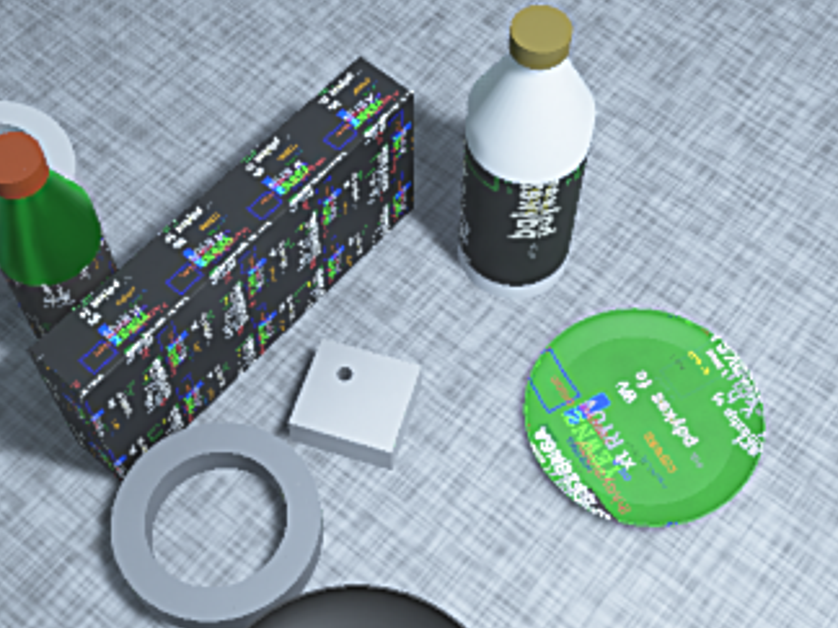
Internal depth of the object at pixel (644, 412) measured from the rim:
7 millimeters
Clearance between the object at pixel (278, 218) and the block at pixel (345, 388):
28 millimeters
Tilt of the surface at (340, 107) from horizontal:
0°
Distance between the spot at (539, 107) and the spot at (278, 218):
146 millimeters
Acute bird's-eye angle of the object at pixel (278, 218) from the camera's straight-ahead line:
40°
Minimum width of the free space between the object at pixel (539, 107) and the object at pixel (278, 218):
35 millimeters
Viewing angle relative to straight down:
29°
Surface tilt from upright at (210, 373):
0°
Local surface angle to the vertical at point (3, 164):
90°
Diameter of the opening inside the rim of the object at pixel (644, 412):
133 millimeters
